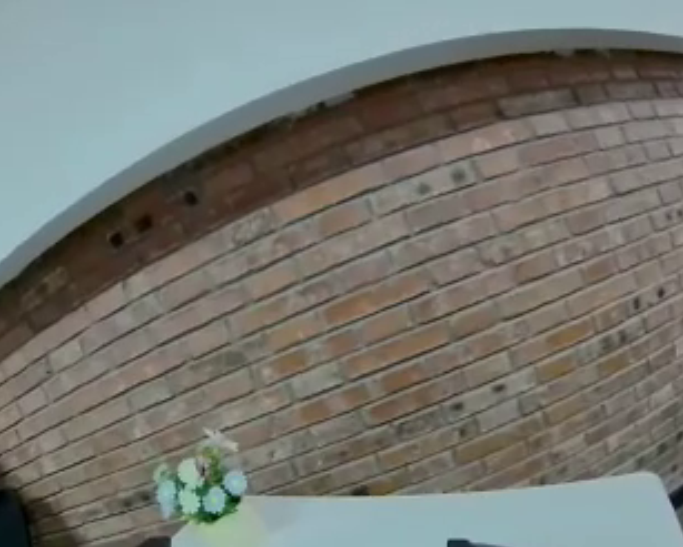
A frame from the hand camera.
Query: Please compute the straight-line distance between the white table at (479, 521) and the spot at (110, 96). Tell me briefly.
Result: About 92.0 centimetres apart.
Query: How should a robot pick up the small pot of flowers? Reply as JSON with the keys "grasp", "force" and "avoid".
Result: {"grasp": "around the pot", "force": "gentle", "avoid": "squeezing the petals"}
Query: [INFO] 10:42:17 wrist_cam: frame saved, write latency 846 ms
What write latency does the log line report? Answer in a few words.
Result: 846 ms
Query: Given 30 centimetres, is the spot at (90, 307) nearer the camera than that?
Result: no
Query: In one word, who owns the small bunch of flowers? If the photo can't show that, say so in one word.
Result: Unknown
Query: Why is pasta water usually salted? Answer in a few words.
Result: To season the pasta
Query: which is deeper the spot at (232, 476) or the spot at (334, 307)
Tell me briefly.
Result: the spot at (334, 307)
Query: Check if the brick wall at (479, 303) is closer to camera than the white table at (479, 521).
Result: no
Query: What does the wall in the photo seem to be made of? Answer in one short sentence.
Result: The wall seems to be made of bricks.
